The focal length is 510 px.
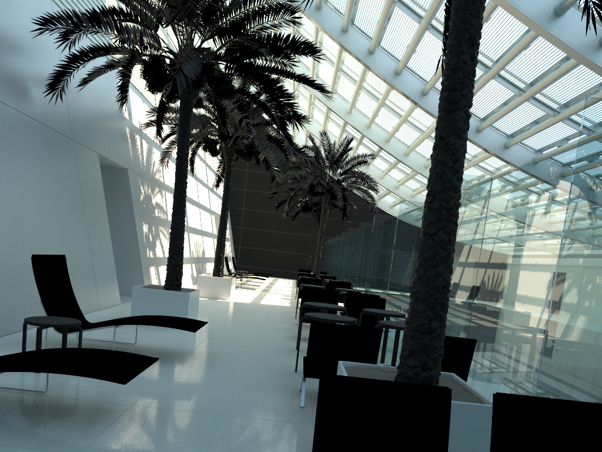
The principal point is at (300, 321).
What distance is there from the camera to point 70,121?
978 cm

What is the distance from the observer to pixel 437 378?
387cm

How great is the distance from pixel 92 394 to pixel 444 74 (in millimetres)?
4013

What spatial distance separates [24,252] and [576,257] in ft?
23.9

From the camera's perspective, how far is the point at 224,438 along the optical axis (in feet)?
13.3

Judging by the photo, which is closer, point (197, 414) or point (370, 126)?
point (197, 414)

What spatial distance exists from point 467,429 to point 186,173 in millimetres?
7525

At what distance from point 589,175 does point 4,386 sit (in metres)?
4.93

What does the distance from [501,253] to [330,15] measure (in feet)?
39.6

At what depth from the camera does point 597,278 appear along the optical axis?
329cm

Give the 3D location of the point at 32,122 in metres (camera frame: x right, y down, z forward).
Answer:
(-4.33, -3.21, 8.27)

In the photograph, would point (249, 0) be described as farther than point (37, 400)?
Yes

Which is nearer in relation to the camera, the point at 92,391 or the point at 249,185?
the point at 92,391

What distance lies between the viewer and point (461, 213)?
6.03 metres

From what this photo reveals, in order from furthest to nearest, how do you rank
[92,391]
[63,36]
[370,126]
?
1. [370,126]
2. [63,36]
3. [92,391]

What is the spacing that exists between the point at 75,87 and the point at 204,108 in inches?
179

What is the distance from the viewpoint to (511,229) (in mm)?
5279

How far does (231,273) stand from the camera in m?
22.0

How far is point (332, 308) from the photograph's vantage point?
25.9ft

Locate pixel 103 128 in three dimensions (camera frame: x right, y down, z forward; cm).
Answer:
(-444, -434, 1151)

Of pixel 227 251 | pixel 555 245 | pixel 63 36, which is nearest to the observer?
pixel 555 245

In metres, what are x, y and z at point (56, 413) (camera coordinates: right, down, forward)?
(-1.99, 0.75, 4.18)

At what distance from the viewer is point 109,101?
39.9ft
